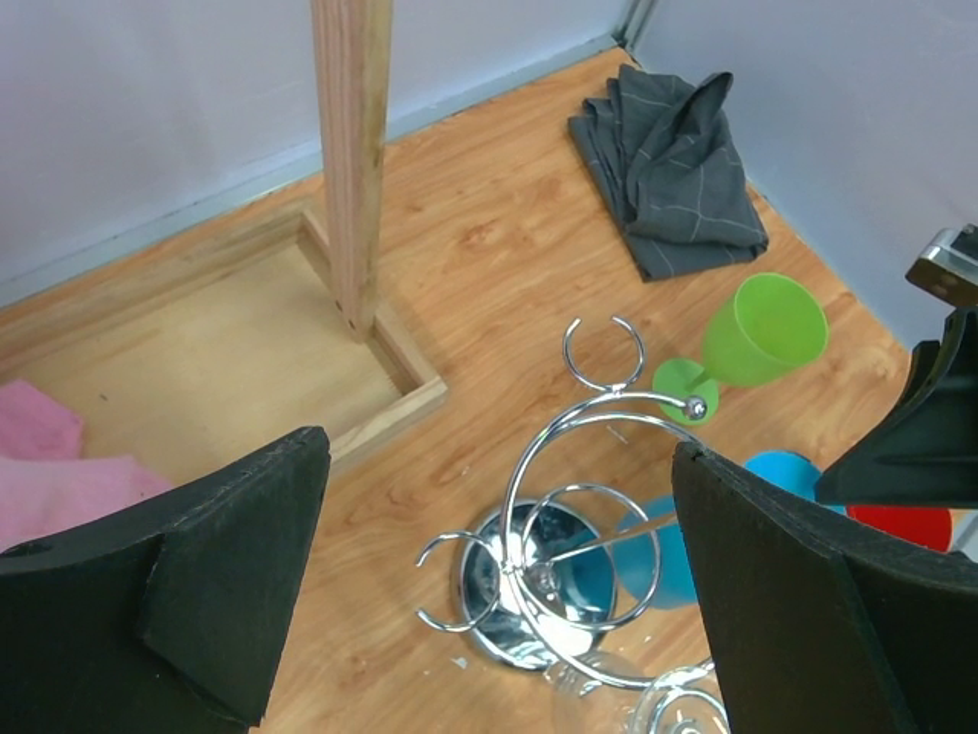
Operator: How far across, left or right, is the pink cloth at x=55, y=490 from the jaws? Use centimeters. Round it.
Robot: 21 cm to the left
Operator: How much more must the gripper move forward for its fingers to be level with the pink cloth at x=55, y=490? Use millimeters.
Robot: About 53 mm
